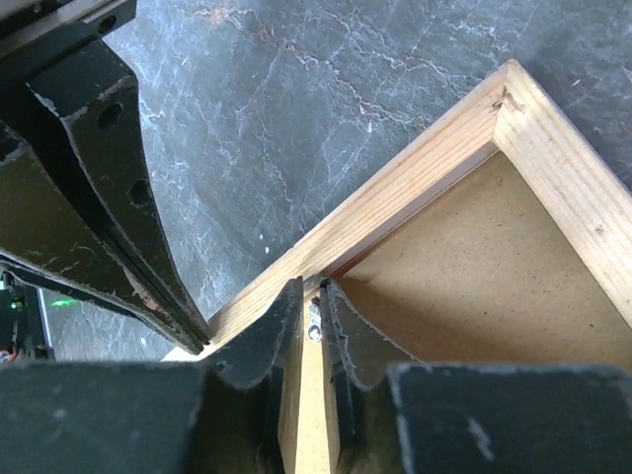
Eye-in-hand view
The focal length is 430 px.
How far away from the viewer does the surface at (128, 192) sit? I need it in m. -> 0.123 m
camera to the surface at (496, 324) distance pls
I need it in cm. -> 11.8 cm
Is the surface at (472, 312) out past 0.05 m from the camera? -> Yes
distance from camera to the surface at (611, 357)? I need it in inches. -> 4.0 in
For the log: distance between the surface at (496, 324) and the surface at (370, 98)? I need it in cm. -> 9.2 cm
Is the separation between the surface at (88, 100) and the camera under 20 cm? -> Yes
